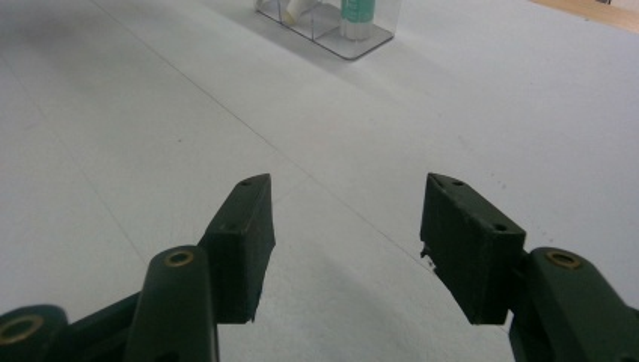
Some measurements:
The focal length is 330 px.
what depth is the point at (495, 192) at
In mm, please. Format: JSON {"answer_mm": 180}
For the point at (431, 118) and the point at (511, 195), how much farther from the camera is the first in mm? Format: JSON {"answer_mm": 38}
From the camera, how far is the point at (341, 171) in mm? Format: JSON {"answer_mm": 190}
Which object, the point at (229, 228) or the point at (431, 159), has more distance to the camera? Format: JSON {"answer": "point at (431, 159)"}
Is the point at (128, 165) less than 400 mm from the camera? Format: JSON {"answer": true}
